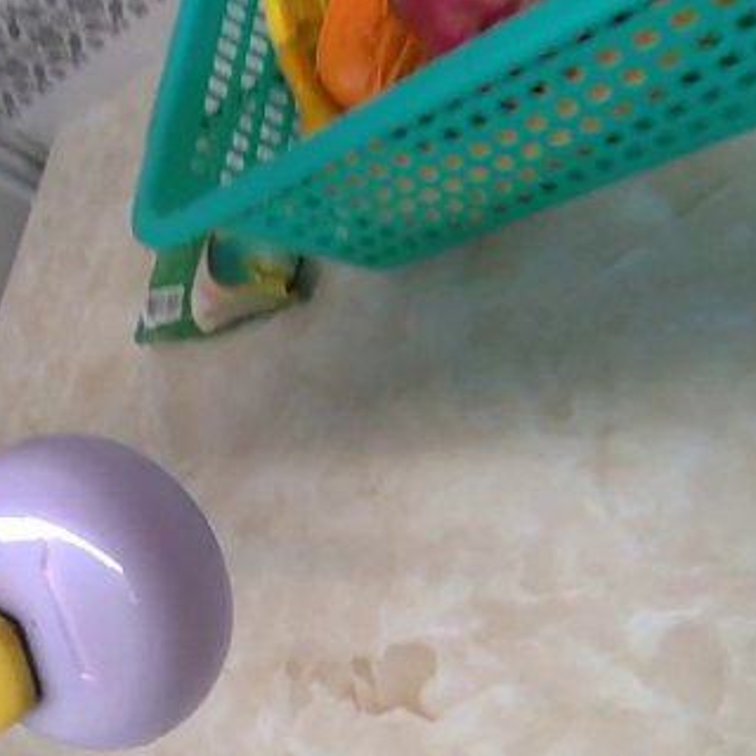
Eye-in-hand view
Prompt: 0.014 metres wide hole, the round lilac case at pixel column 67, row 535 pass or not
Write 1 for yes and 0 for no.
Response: 0

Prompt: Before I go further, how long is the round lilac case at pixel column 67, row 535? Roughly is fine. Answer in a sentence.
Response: The actual length of the round lilac case at pixel column 67, row 535 is close to 0.05 metres.

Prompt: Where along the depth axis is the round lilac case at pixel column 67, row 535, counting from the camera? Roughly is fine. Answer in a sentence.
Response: From the viewpoint of this photo, the round lilac case at pixel column 67, row 535 is 0.13 metres away.

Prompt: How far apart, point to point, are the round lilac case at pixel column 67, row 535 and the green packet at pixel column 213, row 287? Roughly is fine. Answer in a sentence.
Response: From the round lilac case at pixel column 67, row 535 to the green packet at pixel column 213, row 287 it is 0.36 metres.

